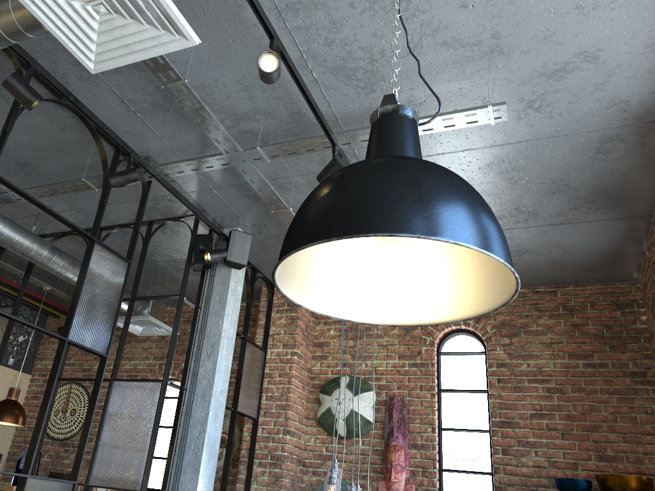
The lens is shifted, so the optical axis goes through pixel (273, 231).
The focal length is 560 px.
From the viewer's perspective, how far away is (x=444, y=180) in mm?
1123

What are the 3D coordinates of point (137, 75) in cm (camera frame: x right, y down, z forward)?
(-71, -80, 291)

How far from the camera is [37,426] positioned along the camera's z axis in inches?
109

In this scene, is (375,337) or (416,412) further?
(375,337)

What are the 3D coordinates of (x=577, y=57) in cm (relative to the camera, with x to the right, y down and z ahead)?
(133, -76, 248)

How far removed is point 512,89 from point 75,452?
541cm

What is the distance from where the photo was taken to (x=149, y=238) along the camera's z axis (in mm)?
4353

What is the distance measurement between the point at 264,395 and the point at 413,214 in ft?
13.5

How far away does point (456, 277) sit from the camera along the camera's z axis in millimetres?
1416

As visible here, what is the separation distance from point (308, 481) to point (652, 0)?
411 centimetres

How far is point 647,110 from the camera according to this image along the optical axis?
272 cm

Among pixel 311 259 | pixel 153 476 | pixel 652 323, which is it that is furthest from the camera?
pixel 153 476

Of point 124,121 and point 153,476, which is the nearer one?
point 124,121

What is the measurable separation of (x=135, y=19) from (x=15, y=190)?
4.14 ft

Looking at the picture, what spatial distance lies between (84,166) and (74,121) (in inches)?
19.8

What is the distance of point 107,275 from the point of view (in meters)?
3.31

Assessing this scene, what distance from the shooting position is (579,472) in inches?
157

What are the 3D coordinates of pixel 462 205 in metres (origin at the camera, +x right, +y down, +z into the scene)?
(0.36, -0.05, 1.08)

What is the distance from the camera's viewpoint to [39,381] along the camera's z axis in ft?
21.4

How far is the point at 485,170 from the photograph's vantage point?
3.31m

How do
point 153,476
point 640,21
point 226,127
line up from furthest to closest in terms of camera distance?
point 153,476 → point 226,127 → point 640,21

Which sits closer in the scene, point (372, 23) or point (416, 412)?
point (372, 23)

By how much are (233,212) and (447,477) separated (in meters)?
2.68
